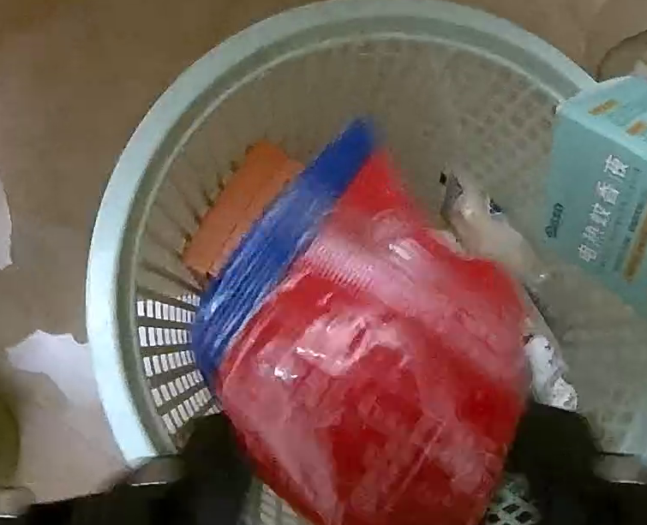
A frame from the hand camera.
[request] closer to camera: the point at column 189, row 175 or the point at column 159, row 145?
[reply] point at column 159, row 145
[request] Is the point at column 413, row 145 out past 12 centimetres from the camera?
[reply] yes
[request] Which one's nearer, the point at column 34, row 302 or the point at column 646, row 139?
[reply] point at column 646, row 139
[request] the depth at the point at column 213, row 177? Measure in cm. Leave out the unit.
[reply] 22.2
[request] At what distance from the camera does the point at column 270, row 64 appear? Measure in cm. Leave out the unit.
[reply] 19.3
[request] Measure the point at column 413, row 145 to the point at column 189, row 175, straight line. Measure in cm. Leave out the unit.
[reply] 13.9
